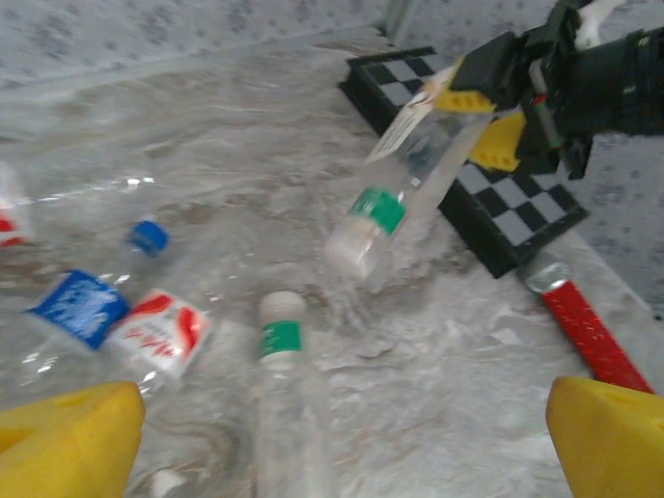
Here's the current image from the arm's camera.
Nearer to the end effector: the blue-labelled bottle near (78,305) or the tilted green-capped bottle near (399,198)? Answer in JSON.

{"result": "tilted green-capped bottle"}

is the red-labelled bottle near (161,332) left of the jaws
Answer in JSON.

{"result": true}

